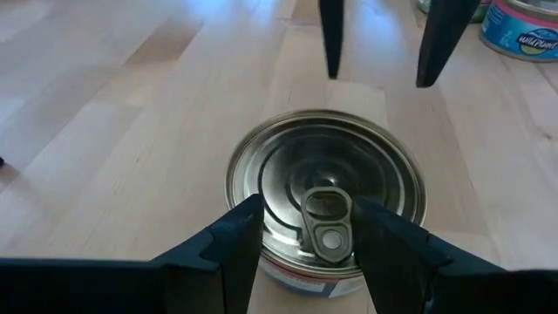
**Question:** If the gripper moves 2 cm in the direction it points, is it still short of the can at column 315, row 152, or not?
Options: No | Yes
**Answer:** Yes

